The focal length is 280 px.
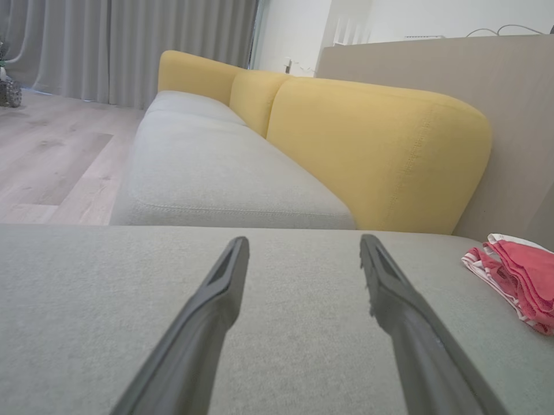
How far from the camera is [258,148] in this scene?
102.4cm

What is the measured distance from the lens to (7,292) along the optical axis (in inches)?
9.97

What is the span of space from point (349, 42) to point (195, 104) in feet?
3.485

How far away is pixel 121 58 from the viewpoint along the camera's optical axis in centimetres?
312.9

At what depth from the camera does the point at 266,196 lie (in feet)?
2.209

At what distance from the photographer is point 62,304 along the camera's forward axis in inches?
9.84

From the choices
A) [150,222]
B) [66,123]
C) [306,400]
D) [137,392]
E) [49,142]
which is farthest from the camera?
[66,123]

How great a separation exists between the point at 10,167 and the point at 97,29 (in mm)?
2378

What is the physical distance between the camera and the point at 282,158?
3.288 feet

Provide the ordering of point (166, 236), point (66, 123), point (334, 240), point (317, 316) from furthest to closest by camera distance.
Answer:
point (66, 123), point (334, 240), point (166, 236), point (317, 316)

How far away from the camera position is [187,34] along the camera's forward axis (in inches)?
126.45

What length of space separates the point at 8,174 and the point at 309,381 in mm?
1588

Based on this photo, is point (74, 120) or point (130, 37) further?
point (130, 37)

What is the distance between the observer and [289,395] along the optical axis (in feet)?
0.676

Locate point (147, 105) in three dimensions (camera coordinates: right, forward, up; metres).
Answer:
(-1.465, 3.362, 1.165)

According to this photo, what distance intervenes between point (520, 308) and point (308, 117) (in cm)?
99.1

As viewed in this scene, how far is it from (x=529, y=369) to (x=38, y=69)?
13.470 ft

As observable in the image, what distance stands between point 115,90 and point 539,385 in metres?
3.883

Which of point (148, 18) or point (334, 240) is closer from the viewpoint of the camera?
point (334, 240)

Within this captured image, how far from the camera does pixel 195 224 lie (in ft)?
1.890

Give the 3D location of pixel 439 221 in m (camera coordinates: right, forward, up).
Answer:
(0.469, 0.775, -0.040)

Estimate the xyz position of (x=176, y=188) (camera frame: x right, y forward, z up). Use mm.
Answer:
(-207, 605, 38)
